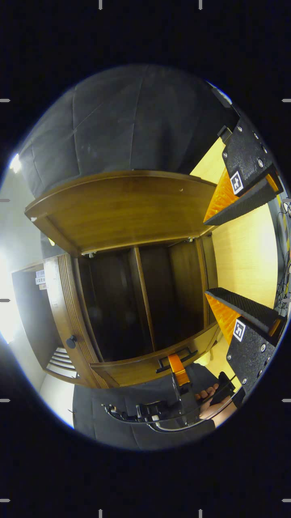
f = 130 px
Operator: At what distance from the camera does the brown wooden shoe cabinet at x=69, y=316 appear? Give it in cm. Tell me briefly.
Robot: Roughly 31cm from the viewpoint.
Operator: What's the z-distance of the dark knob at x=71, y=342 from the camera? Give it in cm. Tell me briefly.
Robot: It's 27cm away.
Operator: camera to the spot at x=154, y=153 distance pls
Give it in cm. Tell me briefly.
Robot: Close to 56cm.
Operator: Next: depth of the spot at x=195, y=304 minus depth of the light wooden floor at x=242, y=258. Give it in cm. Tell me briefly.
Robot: Something like 18cm.
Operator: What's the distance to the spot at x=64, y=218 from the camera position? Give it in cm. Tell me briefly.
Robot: The spot at x=64, y=218 sits about 14cm away.
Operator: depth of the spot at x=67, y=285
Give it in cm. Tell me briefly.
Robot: Looks like 32cm.
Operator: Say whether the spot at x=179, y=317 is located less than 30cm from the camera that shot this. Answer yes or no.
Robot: no
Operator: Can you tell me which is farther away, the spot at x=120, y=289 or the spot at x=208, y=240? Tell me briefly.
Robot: I'd go with the spot at x=120, y=289.
